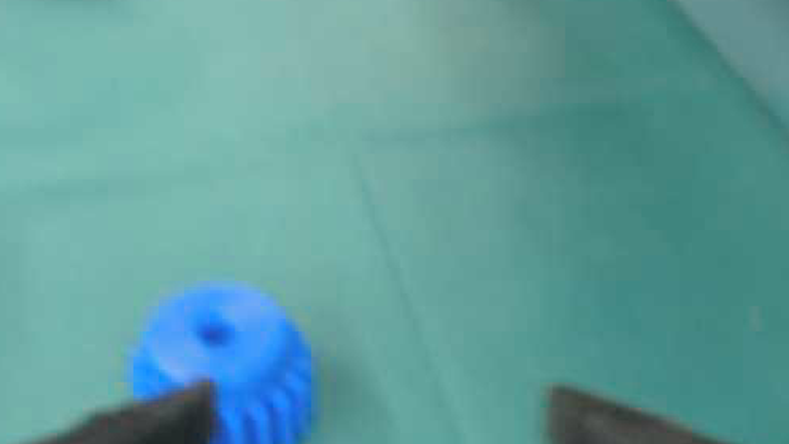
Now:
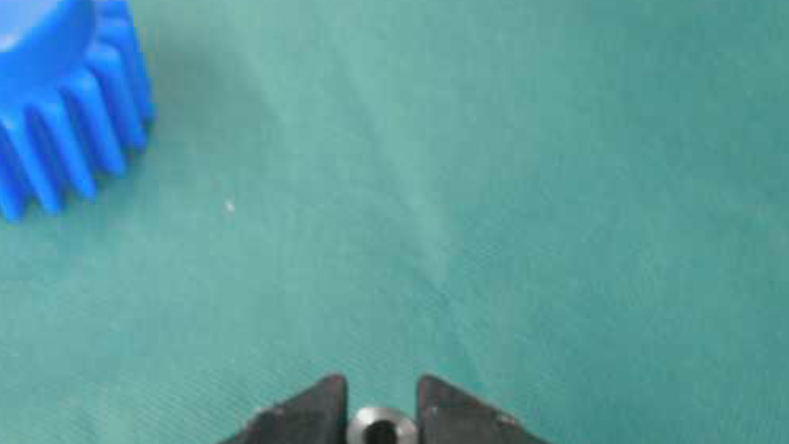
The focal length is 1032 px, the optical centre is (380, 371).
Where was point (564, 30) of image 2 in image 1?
[592, 371]
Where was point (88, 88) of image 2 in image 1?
[281, 400]
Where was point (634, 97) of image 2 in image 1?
hidden
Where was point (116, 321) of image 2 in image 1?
out of view
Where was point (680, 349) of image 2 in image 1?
out of view
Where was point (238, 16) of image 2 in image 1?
[371, 346]
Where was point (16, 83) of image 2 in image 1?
[239, 395]
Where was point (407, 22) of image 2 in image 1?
[485, 358]
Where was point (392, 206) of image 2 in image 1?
out of view
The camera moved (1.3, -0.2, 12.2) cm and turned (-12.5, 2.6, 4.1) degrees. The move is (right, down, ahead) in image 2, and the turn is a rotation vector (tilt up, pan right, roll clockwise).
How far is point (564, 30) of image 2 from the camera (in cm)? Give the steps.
Same point in image 1: (592, 371)
Lens distortion: small
With the camera's turn undone = (592, 371) rotated by (12.5, -2.6, -4.1) degrees = (540, 129)
Parallax in y = 129 - 30 = 99 px
Pixels from centre = 129 - 371 = -242 px
Depth = (focal length × move down - pixels from centre × move ahead) / parallax = (1032 × (-0.2) - (-242) × 12.2) / 99 = (-206.4 - (-2952.4)) / 99 = 2746 / 99 = 27.7 cm
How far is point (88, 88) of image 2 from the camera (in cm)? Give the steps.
Same point in image 1: (281, 400)
Lens distortion: small
With the camera's turn undone = (281, 400) rotated by (12.5, -2.6, -4.1) degrees = (225, 181)
Parallax in x = 225 - 88 = 137 px
Pixels from centre = 225 - 380 = -155 px
Depth = (focal length × move right - pixels from centre × move ahead) / parallax = (1032 × 1.3 - (-155) × 12.2) / 137 = (1341.6 - (-1891)) / 137 = 3232.6 / 137 = 23.6 cm
